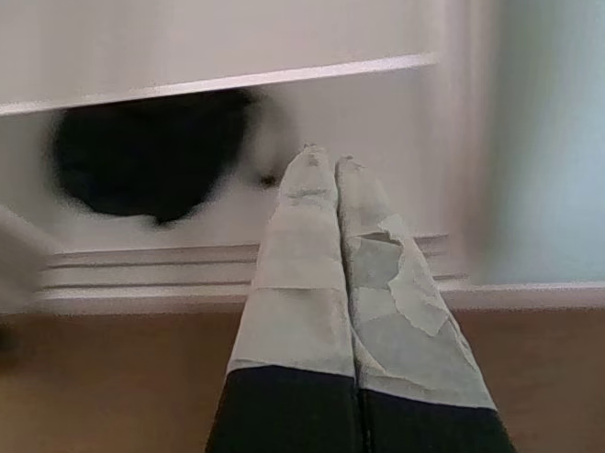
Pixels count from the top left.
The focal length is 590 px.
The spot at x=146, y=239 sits 44 inches from the camera.
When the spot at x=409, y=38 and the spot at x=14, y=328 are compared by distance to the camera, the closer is the spot at x=409, y=38.
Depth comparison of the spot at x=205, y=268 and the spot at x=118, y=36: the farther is the spot at x=205, y=268.
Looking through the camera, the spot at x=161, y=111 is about 44 inches away.
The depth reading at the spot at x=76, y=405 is 43 inches.
